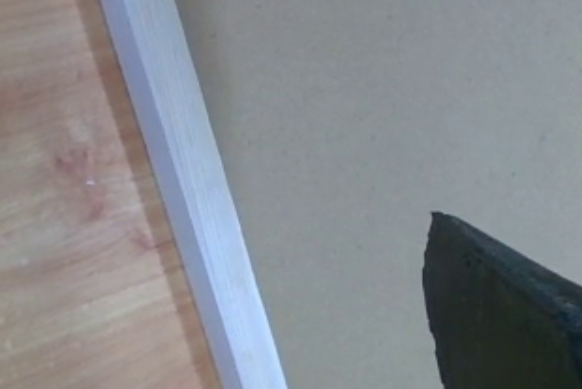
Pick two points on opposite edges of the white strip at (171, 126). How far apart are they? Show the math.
Actual span ≈ 2.0 cm
Endpoints: (144, 135), (207, 116)
Span in pixels = sqrt((207 - 144)^2 + (135 - 116)^2) = 66 px
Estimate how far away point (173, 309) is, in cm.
27.2
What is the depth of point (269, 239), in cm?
27.2
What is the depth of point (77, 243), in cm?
25.4
